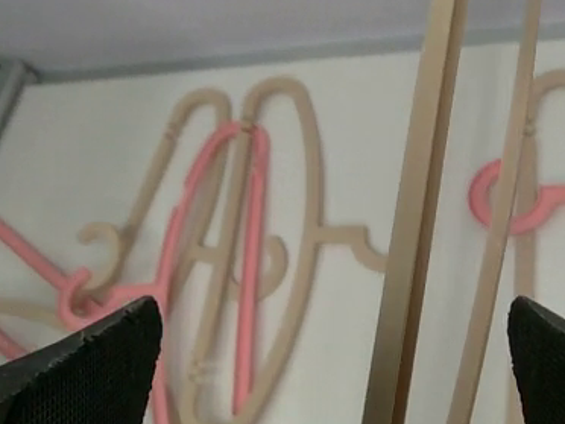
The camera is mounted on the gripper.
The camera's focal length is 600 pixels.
Measured from the camera, the point at [491, 148] is 571 mm away.
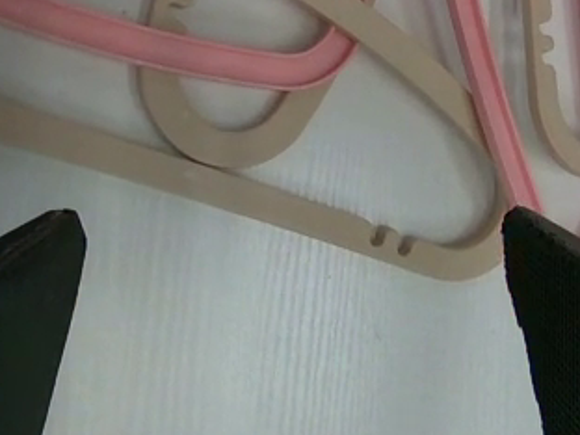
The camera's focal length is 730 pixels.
Measured from the camera, the point at [567, 205] is 381 mm away.
